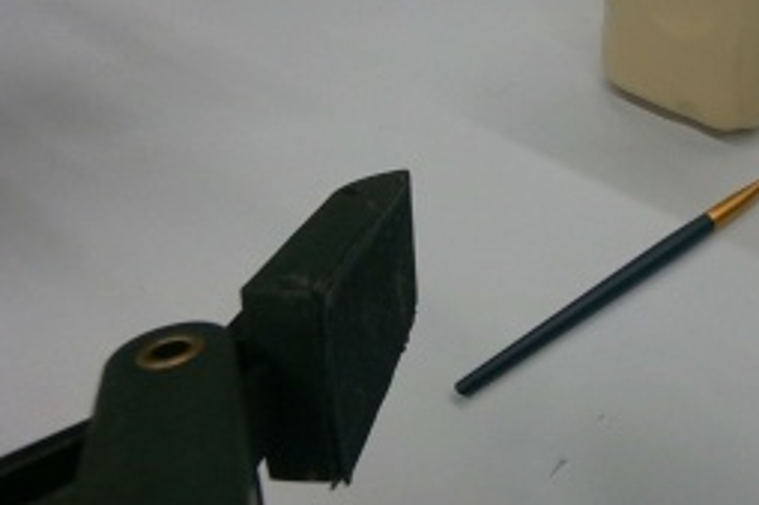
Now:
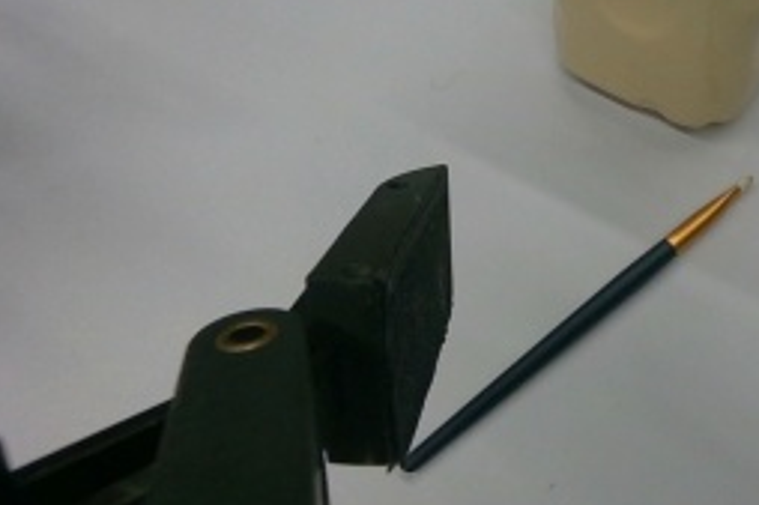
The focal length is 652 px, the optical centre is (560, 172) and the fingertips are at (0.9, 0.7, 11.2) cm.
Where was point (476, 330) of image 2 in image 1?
[521, 283]
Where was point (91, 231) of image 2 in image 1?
[155, 190]
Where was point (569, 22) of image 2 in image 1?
[618, 32]
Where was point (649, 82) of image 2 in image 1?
[688, 83]
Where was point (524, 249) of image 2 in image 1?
[569, 220]
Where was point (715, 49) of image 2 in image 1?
[751, 42]
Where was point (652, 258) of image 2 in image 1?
[692, 230]
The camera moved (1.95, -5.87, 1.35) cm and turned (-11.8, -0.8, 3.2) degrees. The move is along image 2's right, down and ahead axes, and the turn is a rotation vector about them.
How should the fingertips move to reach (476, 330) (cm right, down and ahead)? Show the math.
Same point in image 1: (521, 283)
Lens distortion: small
Corrected for the turn = (521, 283) rotated by (11.8, 0.8, -3.2) degrees = (533, 149)
Disparity in y = 149 - 330 = -181 px
Pixels from centre = 149 - 172 = -23 px
Depth = (focal length × move down - pixels from centre × move ahead) / disparity = (652 × (-5.87) - (-23) × 1.35) / (-181) = (-3827.24 - (-31.05)) / (-181) = -3796.19 / (-181) = 21.0 cm
Right of the camera = (x - centre x) × depth / focal length = (476 - 560) × 21.0 / 652 = -2.7 cm
Down from the camera = (y - centre y) × depth / focal length = (330 - 172) × 21.0 / 652 = 5.1 cm
Offset = (right, down, depth) - fingertips = (-2.7, 5.1, 21.0) - (0.9, 0.7, 11.2) = (-3.6, 4.4, 9.8) cm
Would closing now pinch that exact spot? no
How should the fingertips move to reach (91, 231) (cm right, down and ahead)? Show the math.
Same point in image 1: (155, 190)
Lens distortion: small
Corrected for the turn = (155, 190) rotated by (11.8, 0.8, -3.2) degrees = (161, 78)
Disparity in y = 78 - 231 = -153 px
Pixels from centre = 78 - 172 = -94 px
Depth = (focal length × move down - pixels from centre × move ahead) / disparity = (652 × (-5.87) - (-94) × 1.35) / (-153) = (-3827.24 - (-126.9)) / (-153) = -3700.34 / (-153) = 24.2 cm
Right of the camera ≈ -17.6 cm
Down from the camera ≈ 2.2 cm
Offset = (right, down, depth) - fingertips = (-17.6, 2.2, 24.2) - (0.9, 0.7, 11.2) = (-18.5, 1.5, 13.0) cm
Would closing now pinch that exact spot? no
